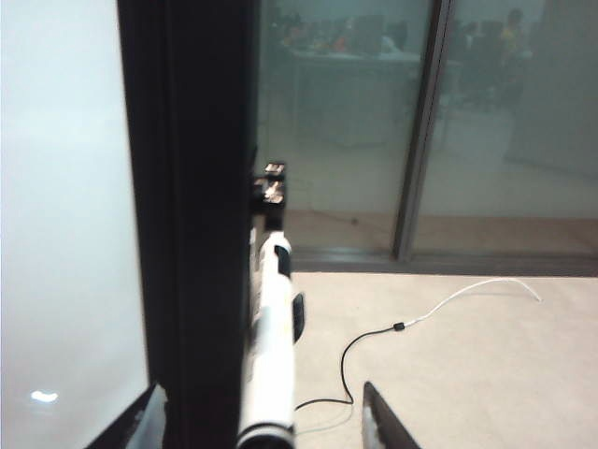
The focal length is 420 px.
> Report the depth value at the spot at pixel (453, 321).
The spot at pixel (453, 321) appears at a camera distance of 1602 millimetres.
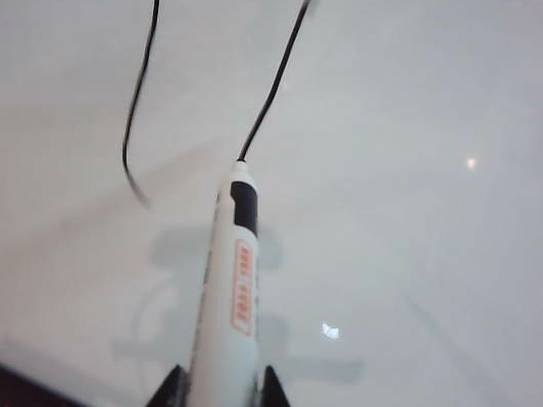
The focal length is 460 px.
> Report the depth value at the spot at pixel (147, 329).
The spot at pixel (147, 329) appears at a camera distance of 412 millimetres.
